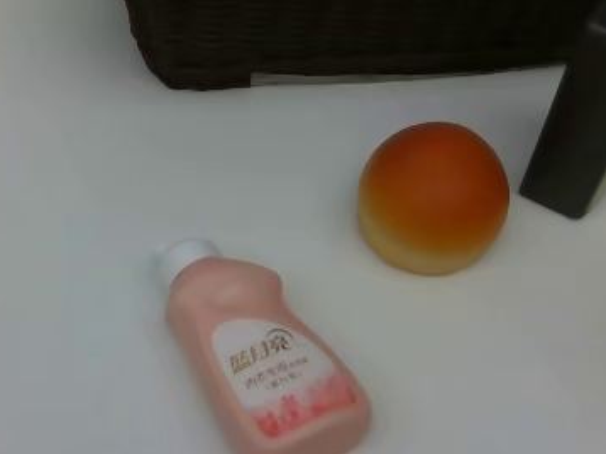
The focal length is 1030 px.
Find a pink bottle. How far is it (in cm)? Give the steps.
Position in the image: (291, 409)
Edge pixels: (201, 379), (305, 325)
Apparent span = sqrt((305 - 201)^2 + (379 - 325)^2) = 117 px
True span ≈ 4.9 cm
Distance from the camera = focal length * true span / apparent span = 1030 * 4.9 / 117 = 43.1 cm
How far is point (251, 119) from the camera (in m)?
0.536
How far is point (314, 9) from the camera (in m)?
0.507
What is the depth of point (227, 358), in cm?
41.8
